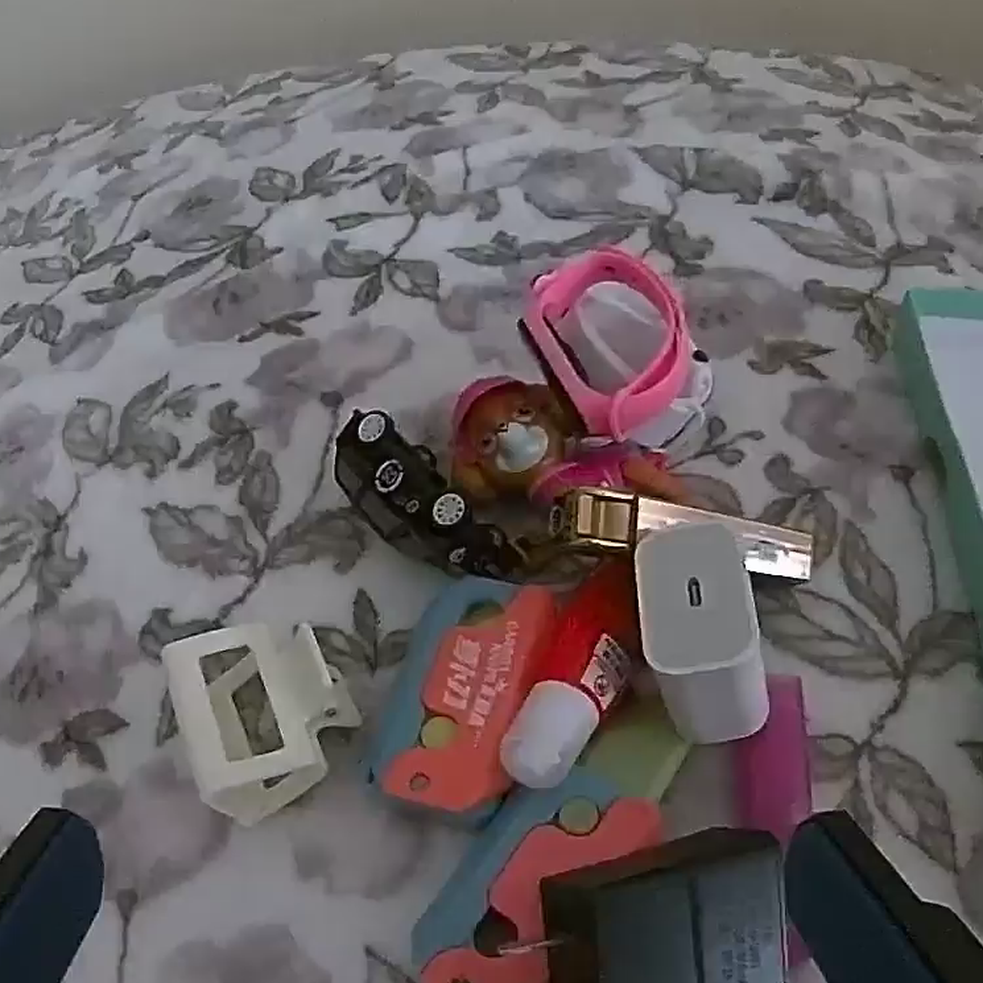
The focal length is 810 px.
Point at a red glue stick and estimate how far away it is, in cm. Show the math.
Position in the image: (591, 652)
Opposite edges: (542, 657), (624, 694)
Span in the image = √((624 - 542)² + (694 - 657)²) = 90 px
True span ≈ 2.4 cm
Distance = focal length · true span / span in the image = 810 · 2.4 / 90 = 21.6 cm
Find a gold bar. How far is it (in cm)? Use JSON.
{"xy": [591, 520], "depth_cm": 20.6}
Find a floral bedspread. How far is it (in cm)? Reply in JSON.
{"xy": [28, 437], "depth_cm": 34.0}
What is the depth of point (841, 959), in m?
0.09
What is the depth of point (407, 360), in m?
0.32
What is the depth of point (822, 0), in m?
0.40
